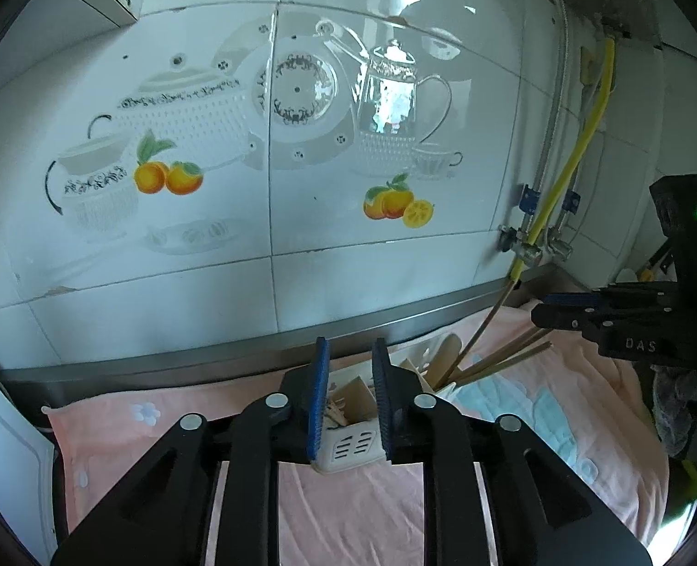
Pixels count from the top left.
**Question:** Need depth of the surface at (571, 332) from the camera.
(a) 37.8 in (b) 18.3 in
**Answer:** b

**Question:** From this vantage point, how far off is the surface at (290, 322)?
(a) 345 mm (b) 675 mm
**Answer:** a

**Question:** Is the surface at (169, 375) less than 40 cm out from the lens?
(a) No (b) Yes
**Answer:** b

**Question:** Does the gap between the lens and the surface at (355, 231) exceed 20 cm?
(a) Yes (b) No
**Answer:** a

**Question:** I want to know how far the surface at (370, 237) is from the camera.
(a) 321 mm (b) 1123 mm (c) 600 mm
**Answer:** a

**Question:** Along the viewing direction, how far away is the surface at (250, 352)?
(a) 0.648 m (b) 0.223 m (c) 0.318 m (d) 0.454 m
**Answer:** c

